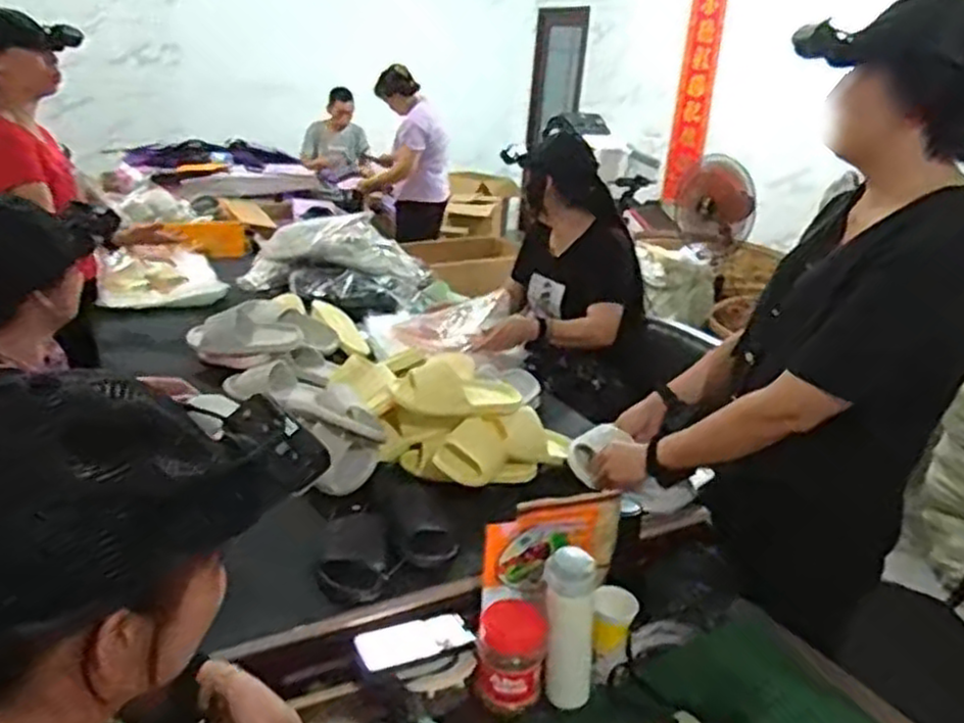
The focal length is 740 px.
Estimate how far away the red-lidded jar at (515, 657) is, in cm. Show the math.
Opposite edges: (515, 598), (507, 715)
Physical size across the line of sight ≈ 16.4 cm
Size in pixels = √((515 − 507)² + (715 − 598)²) = 117 px
Distance from the camera = focal length × physical size / size in pixels = 740 × 16.4 / 117 = 103.7 cm
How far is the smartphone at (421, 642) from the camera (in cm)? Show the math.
Opposite edges: (358, 658), (471, 631)
Physical size across the line of sight ≈ 16.2 cm
Size in pixels = √((471 − 358)² + (658 − 631)²) = 116 px
Distance from the camera = focal length × physical size / size in pixels = 740 × 16.2 / 116 = 103.3 cm
